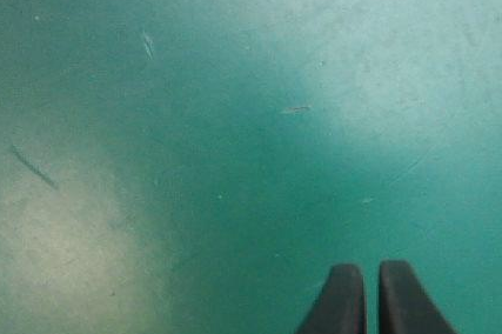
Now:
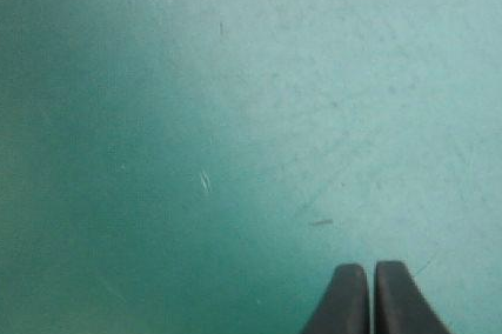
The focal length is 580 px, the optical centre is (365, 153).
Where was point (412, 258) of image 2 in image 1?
[398, 156]
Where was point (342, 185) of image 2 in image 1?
[323, 63]
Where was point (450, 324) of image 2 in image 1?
[433, 226]
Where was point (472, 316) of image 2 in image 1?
[457, 220]
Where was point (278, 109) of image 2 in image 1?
out of view
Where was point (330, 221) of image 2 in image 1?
[306, 108]
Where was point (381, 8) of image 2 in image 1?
out of view
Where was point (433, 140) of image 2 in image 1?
[439, 13]
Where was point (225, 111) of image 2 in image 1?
out of view
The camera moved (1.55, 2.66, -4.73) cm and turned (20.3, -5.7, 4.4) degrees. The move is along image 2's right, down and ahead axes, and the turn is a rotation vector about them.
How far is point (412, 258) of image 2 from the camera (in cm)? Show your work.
Same point in image 1: (398, 156)
Lens distortion: small
Corrected for the turn = (398, 156) rotated by (-20.3, 5.7, -4.4) degrees = (470, 367)
Shift in y = 367 − 258 = 109 px
Pixels from centre = 367 − 153 = 214 px
Depth = (focal length × move down − pixels from centre × move ahead) / shift = (580 × 2.66 − 214 × (-4.73)) / 109 = (1542.8 − (-1012.22)) / 109 = 2555.02 / 109 = 23.4 cm
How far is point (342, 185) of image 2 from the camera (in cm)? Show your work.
Same point in image 1: (323, 63)
Lens distortion: small
Corrected for the turn = (323, 63) rotated by (-20.3, 5.7, -4.4) degrees = (382, 272)
Shift in y = 272 − 185 = 87 px
Pixels from centre = 272 − 153 = 119 px
Depth = (focal length × move down − pixels from centre × move ahead) / shift = (580 × 2.66 − 119 × (-4.73)) / 87 = (1542.8 − (-562.87)) / 87 = 2105.67 / 87 = 24.2 cm
